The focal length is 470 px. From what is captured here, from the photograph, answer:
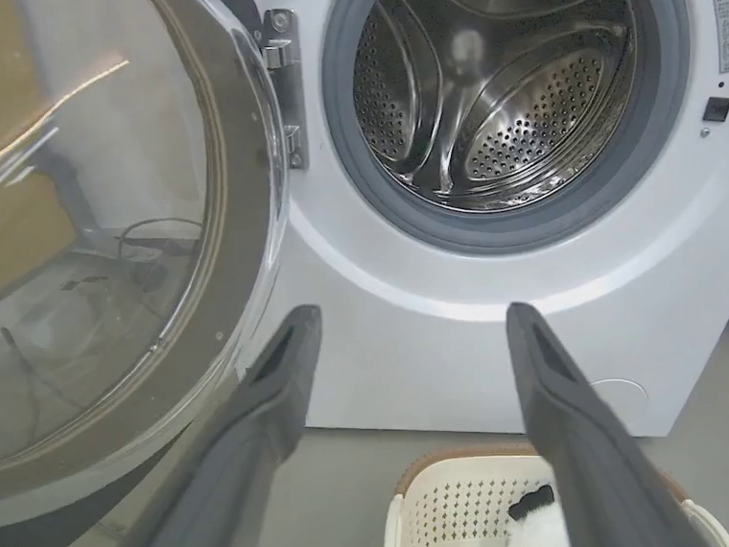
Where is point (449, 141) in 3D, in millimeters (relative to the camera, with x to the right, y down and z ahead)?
(149, -235, 832)

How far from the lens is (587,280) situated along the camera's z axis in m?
0.520

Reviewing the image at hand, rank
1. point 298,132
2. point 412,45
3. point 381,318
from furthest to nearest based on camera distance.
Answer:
1. point 412,45
2. point 381,318
3. point 298,132

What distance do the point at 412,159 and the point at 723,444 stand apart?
691mm

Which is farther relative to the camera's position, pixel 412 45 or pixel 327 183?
pixel 412 45

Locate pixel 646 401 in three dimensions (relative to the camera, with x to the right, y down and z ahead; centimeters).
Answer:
(38.1, 17.5, 59.0)

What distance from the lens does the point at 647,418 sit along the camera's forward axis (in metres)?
0.608

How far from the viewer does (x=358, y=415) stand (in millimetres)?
656

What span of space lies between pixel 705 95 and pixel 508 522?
0.476m

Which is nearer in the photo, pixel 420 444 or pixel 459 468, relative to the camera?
pixel 459 468

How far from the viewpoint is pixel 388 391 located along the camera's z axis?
0.625m

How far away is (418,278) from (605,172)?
23.5 cm

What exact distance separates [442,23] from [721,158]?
1.566 ft

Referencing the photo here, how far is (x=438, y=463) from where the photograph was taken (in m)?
0.485

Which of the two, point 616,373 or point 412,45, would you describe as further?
point 412,45

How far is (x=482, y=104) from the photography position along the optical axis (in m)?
0.782

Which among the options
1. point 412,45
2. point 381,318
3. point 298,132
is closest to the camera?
point 298,132

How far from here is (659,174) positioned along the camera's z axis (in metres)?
0.452

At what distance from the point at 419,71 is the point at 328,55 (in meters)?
0.374

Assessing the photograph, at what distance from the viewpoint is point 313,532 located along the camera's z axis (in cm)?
57.4

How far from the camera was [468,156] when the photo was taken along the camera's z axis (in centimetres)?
83.3

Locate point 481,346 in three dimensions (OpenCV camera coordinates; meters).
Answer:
(0.143, 0.092, 0.569)

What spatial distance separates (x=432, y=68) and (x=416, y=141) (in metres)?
0.124
